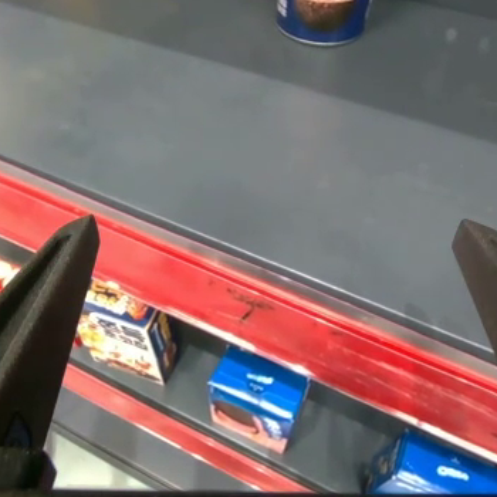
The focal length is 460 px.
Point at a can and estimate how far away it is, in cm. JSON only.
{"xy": [323, 17], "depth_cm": 34.5}
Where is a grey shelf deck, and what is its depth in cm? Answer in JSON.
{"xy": [307, 155], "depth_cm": 29.4}
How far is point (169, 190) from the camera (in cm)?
27.2
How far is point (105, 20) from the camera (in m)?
0.375
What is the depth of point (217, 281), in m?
0.263
